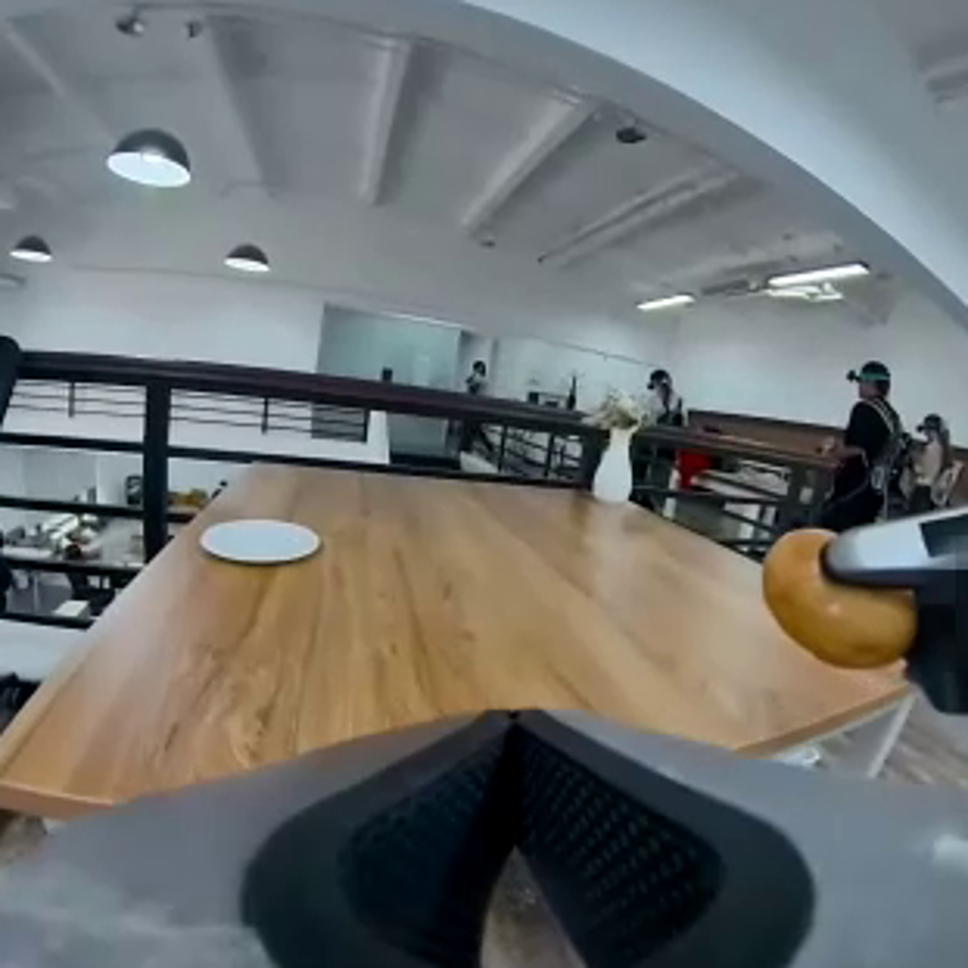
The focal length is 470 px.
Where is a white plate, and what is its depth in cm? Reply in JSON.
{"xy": [263, 549], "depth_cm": 56.8}
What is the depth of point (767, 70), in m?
1.46
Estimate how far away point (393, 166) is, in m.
4.95
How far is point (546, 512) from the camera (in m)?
1.05
